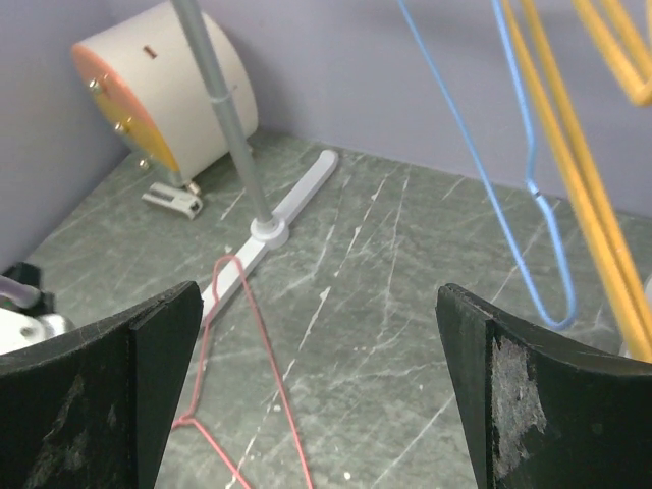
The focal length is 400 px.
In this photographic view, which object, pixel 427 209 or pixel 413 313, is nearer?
pixel 413 313

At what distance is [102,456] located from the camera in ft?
0.30

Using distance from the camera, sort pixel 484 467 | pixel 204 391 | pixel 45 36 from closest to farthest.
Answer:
pixel 484 467 < pixel 204 391 < pixel 45 36

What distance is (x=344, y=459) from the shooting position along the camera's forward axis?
45.1cm

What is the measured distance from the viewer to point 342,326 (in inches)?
21.36

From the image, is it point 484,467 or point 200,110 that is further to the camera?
point 200,110

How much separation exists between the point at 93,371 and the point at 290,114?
0.71 m

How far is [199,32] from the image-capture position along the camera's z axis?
37.3 cm

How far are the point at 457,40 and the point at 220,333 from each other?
0.50 meters

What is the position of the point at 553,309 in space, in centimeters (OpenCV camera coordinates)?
(29.1, 8.9, 52.5)

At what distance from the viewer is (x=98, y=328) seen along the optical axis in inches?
3.88

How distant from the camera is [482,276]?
0.56m

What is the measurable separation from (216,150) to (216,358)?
32.9cm

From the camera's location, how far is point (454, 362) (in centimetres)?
13.2

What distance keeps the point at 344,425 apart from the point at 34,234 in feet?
2.07

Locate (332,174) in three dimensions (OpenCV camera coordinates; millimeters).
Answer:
(-2, -117, 704)

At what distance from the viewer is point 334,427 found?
1.548 ft

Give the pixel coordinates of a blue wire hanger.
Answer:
(530, 183)
